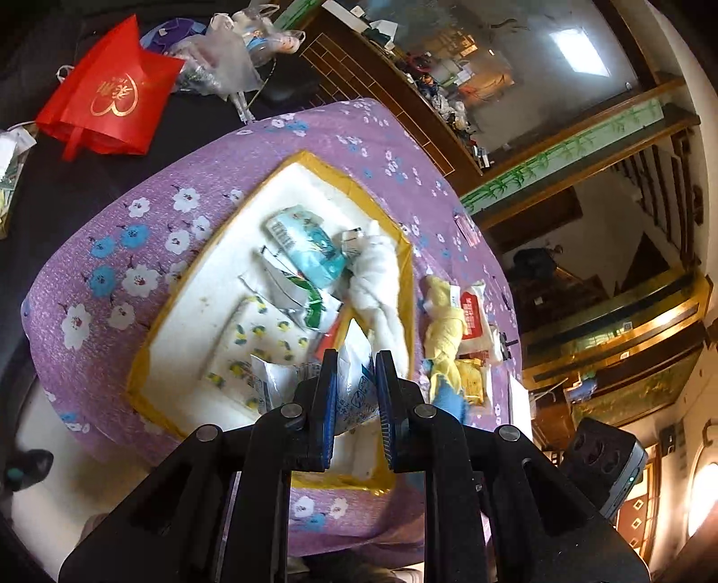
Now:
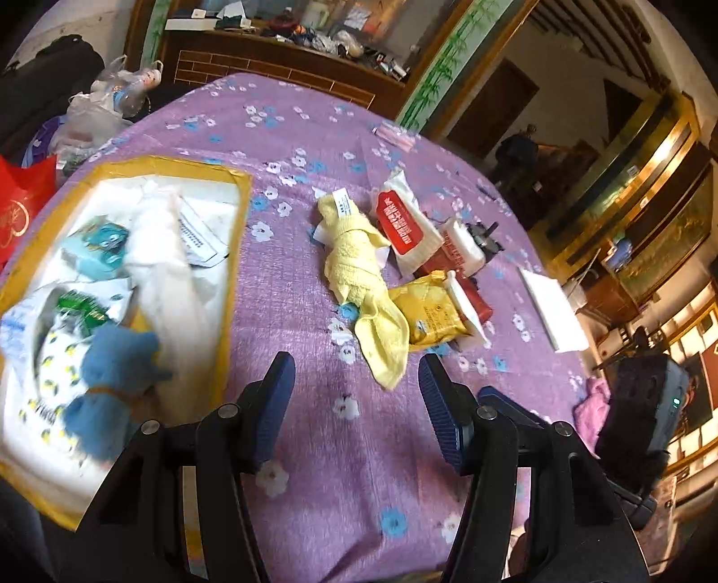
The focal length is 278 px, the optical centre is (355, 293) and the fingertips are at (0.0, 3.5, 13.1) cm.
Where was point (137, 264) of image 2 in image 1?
[375, 298]
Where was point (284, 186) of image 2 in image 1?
[413, 254]
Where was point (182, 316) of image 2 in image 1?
[400, 352]
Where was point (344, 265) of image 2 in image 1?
[446, 339]
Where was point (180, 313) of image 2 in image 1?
[400, 350]
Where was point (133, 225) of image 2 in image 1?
[373, 262]
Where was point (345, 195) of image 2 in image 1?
[458, 292]
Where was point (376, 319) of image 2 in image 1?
[443, 377]
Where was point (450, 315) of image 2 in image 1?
[478, 390]
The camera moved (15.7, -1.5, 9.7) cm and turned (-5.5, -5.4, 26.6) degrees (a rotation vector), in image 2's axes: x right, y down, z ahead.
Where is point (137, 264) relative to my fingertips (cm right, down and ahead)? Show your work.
In image 1: (375, 298)
Lens distortion: too large to triangulate
Depth ≈ 12.1 cm
Right of the camera ≈ -12.4 cm
Down from the camera ≈ -1.6 cm
From the fingertips = (right, down, depth) - fingertips = (-12.4, -1.6, 12.1) - (0.0, 3.5, 13.1) = (-12.4, -5.1, -1.0) cm
Would closing now pinch that exact spot? no
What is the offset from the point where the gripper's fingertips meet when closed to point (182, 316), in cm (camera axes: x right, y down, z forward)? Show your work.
In image 1: (400, 352)
Lens distortion: too large to triangulate
Depth ≈ 12.2 cm
Right of the camera ≈ -8.9 cm
Down from the camera ≈ 1.2 cm
From the fingertips = (right, down, depth) - fingertips = (-8.9, 1.2, 12.2) - (0.0, 3.5, 13.1) = (-8.9, -2.3, -0.9) cm
Would closing now pinch that exact spot? no
